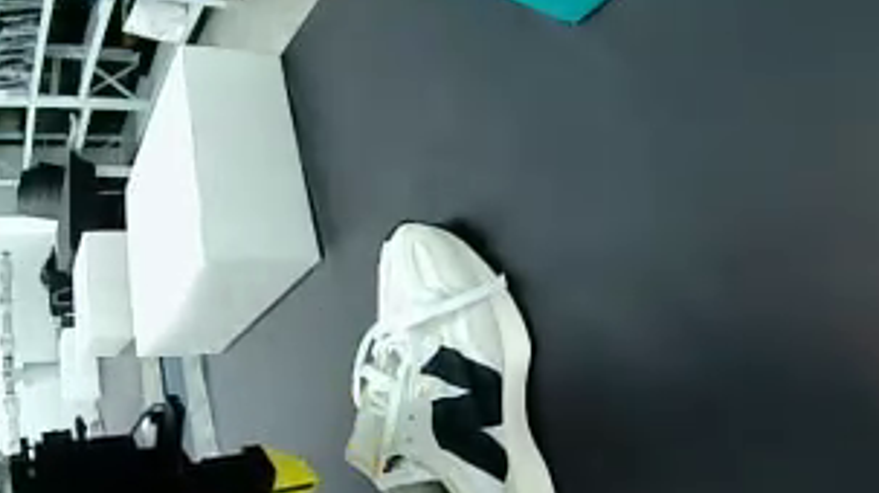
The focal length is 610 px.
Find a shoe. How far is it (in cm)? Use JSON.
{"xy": [445, 442], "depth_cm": 39.5}
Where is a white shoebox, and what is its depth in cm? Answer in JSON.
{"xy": [219, 210], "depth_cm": 63.4}
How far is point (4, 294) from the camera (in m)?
3.715
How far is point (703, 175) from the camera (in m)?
0.305
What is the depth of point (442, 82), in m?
0.494
